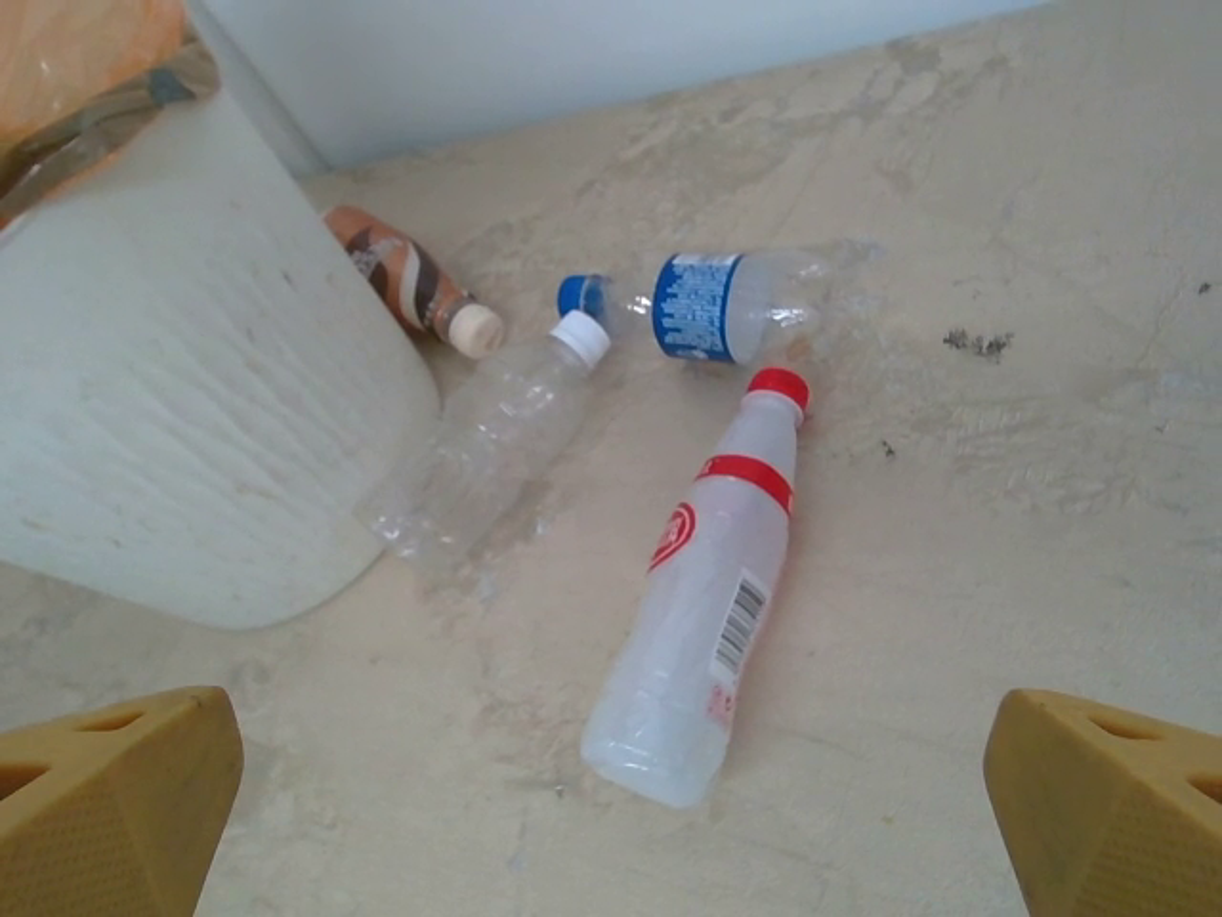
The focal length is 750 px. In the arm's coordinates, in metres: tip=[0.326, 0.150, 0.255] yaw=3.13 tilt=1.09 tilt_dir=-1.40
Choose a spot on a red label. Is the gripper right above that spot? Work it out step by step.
Red label: at (680, 526)
Going straight down, the gripper lands at: (824, 882)
Gap right in the picture ≈ -0.036 m
Gap up in the picture ≈ 0.132 m
Picture right, in the arm's axes = (cos(yaw), sin(yaw)) = (cos(3.13), sin(3.13)) = (-1.000, 0.012)
Picture up, in the arm's axes = (-sin(yaw), cos(yaw)) = (-0.012, -1.000)
Move = gap right × picture right + gap up × picture up = -0.036 × (-1.000, 0.012) + 0.132 × (-0.012, -1.000) = (0.034, -0.132) m
New position = tip + move = (0.326, 0.150) + (0.034, -0.132) = (0.360, 0.018) m
Distance to move = √(0.034² + (-0.132)²) = 0.136 m
Lined up (within 0.02 m)? 0.136 ≥ 0.02, so no
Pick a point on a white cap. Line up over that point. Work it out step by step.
White cap: at (579, 329)
Going straight down, the gripper lands at: (824, 882)
Gap right in the picture ≈ -0.086 m
Gap up in the picture ≈ 0.263 m
Picture right, in the arm's axes = (cos(yaw), sin(yaw)) = (cos(3.13), sin(3.13)) = (-1.000, 0.012)
Picture up, in the arm's axes = (-sin(yaw), cos(yaw)) = (-0.012, -1.000)
Move = gap right × picture right + gap up × picture up = -0.086 × (-1.000, 0.012) + 0.263 × (-0.012, -1.000) = (0.083, -0.264) m
New position = tip + move = (0.326, 0.150) + (0.083, -0.264) = (0.409, -0.114) m
Distance to move = √(0.083² + (-0.264)²) = 0.277 m
Already lined up (within 0.02 m)? 0.277 ≥ 0.02, so no
